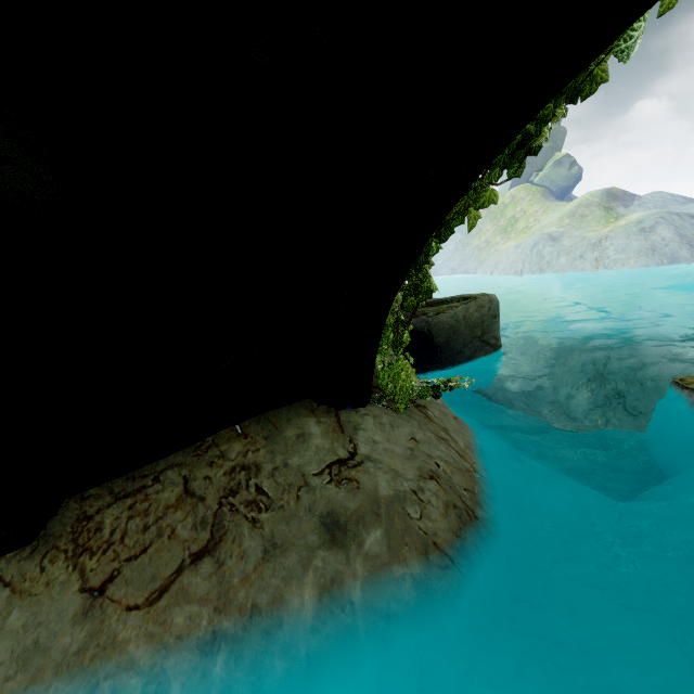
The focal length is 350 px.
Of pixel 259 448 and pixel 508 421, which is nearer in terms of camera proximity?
pixel 259 448

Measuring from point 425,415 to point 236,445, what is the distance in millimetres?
2476

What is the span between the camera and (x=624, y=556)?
3.40 meters

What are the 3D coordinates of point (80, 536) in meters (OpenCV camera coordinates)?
(-2.35, 1.67, 3.07)

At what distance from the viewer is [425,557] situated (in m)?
3.05

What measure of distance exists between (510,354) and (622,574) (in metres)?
27.2

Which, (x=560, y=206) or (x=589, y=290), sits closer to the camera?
(x=589, y=290)

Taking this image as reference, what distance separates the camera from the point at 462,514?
340cm

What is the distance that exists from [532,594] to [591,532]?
3.75ft

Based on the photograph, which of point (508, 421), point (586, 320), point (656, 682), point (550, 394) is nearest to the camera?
point (656, 682)

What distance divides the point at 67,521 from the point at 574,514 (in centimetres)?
521

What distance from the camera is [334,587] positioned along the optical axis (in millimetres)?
2855

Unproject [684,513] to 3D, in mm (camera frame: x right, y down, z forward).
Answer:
(3742, 1844, 3844)

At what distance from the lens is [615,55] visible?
1.70m

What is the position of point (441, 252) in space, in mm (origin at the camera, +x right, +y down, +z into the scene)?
(16287, -16287, 59562)

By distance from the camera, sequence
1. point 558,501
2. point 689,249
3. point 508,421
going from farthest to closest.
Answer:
point 689,249
point 508,421
point 558,501

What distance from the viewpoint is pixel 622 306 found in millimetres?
25391

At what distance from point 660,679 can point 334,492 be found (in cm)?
266

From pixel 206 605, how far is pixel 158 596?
397 mm

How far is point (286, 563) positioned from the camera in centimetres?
295

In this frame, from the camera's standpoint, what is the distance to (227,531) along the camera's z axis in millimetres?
3109

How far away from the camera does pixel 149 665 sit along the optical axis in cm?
247
